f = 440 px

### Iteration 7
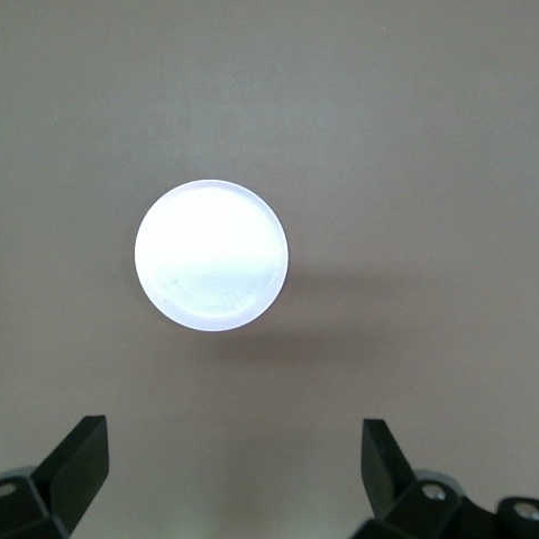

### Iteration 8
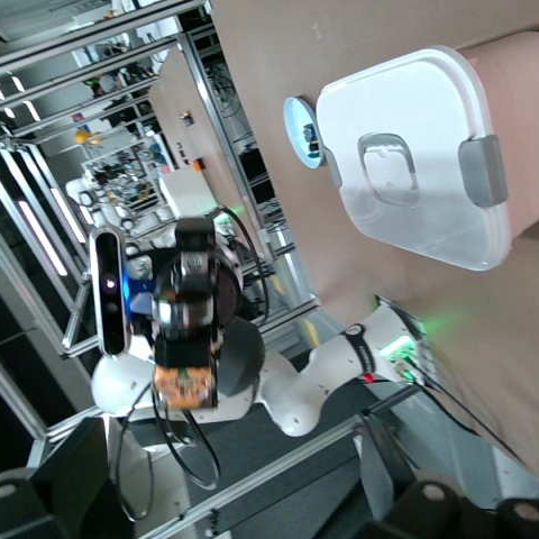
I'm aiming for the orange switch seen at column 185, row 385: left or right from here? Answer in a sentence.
For the orange switch seen at column 185, row 385, it's left.
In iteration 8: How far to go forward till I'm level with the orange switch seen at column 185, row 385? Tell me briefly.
Looks like 7.7 inches.
